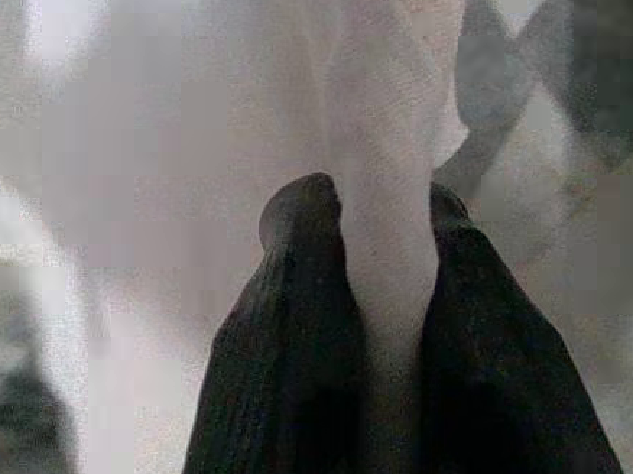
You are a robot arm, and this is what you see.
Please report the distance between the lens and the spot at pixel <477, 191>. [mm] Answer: Estimated at 749 millimeters.
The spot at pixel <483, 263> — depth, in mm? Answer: That's 66 millimeters.
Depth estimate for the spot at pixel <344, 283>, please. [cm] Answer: Close to 6.5 centimeters.
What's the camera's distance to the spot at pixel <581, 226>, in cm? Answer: Roughly 78.3 centimeters from the viewpoint.
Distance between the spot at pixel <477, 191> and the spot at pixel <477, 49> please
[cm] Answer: ~20.3 centimeters
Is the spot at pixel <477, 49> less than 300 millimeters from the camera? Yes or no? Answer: No.
